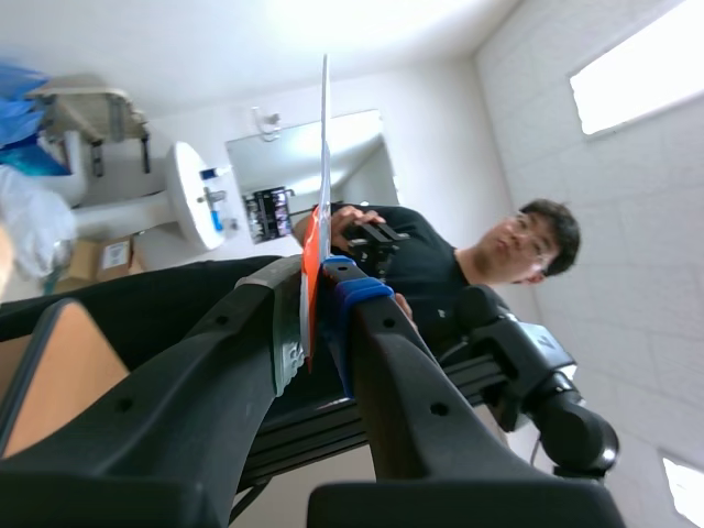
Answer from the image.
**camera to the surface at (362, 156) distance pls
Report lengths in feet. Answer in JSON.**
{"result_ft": 9.5}

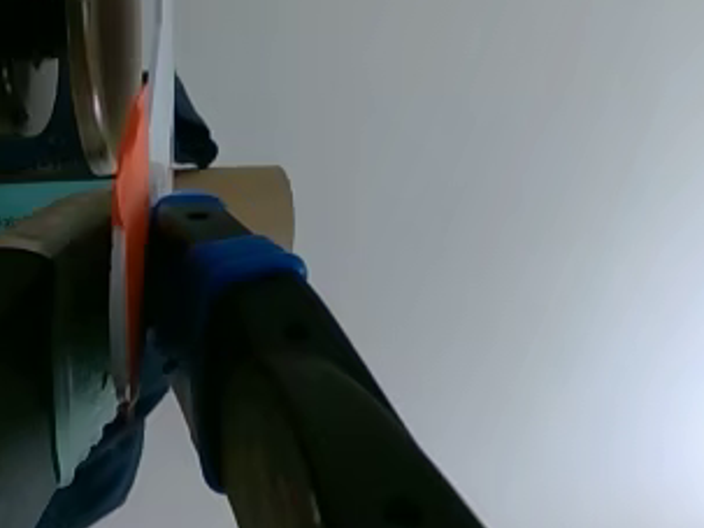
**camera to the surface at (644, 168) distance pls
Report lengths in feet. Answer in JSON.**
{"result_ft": 4.3}

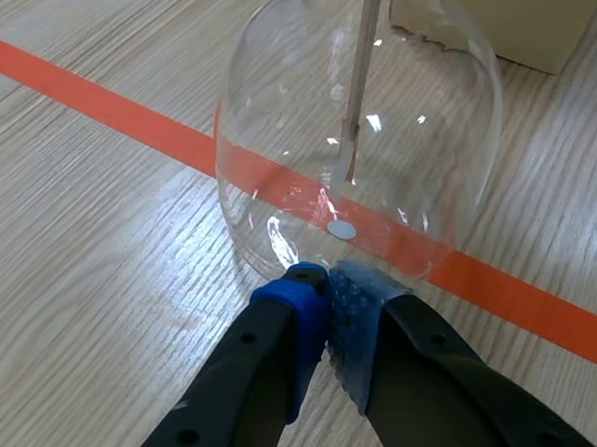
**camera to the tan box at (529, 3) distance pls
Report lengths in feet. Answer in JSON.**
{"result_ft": 0.8}

